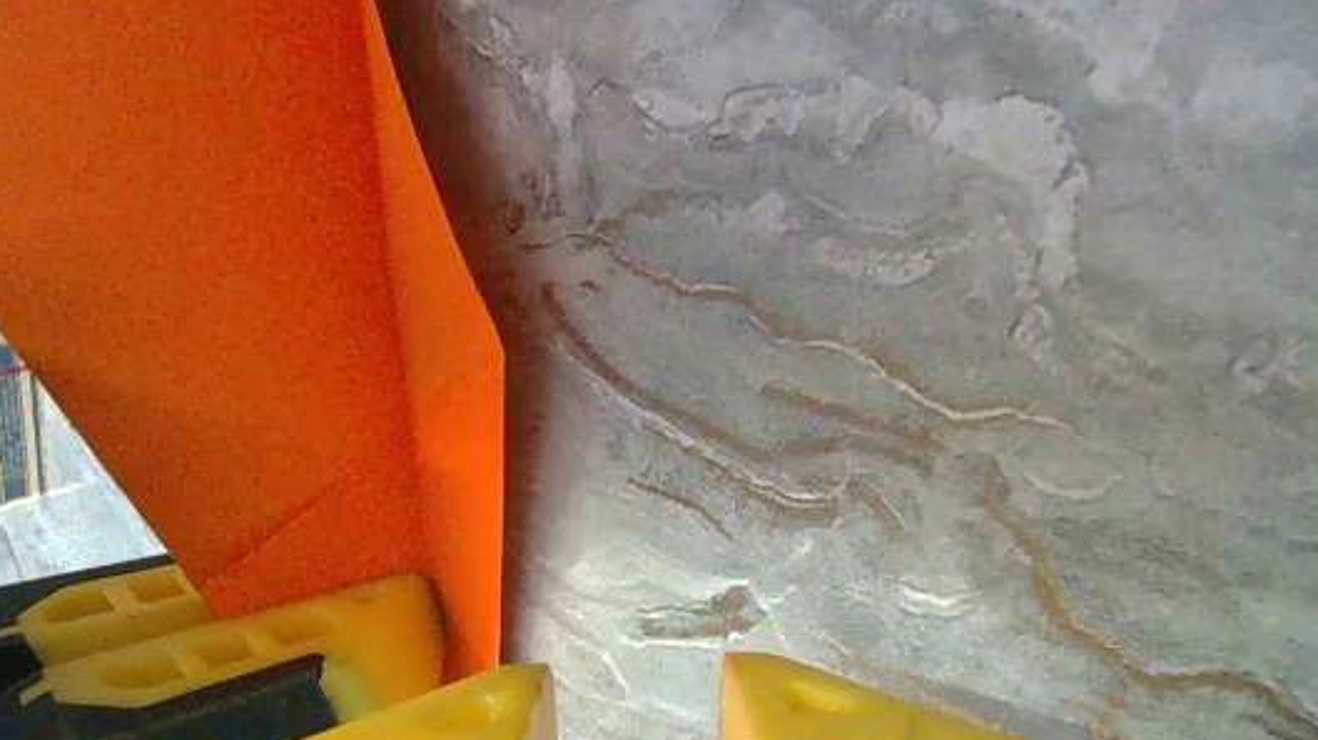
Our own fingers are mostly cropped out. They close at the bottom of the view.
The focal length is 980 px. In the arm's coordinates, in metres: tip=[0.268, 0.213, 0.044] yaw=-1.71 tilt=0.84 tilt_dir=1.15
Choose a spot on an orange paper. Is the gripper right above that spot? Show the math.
Orange paper: pixel (113, 73)
Going straight down, the gripper lands at: (826, 596)
Error right in the image ~ -0.086 m
Error up in the image ~ 0.062 m
Image right, in the arm's axes = (cos(yaw), sin(yaw)) = (cos(-1.71), sin(-1.71)) = (-0.139, -0.990)
Image up, in the arm's axes = (-sin(yaw), cos(yaw)) = (0.990, -0.139)
Move = error right * image right + error up * image up = -0.086 * (-0.139, -0.990) + 0.062 * (0.990, -0.139) = (0.073, 0.077) m
New position = tip + move = (0.268, 0.213) + (0.073, 0.077) = (0.341, 0.290) m
Distance to move = sqrt(0.073**2 + 0.077**2) = 0.106 m
Lined up (within 0.02 m)? 0.106 >= 0.02, so no
